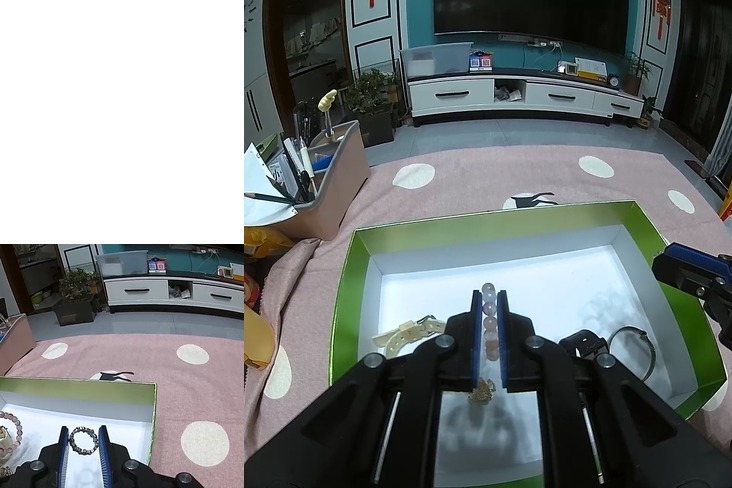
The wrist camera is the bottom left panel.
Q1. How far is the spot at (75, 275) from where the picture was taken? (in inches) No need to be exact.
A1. 65 in

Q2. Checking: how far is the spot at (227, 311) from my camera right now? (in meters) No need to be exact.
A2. 1.51 m

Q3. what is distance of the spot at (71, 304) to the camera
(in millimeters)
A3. 1576 mm

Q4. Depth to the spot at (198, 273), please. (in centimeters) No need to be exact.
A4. 154 cm

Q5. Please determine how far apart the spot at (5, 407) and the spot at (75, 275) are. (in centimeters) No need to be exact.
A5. 174 cm

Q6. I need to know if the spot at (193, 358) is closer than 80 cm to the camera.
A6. yes

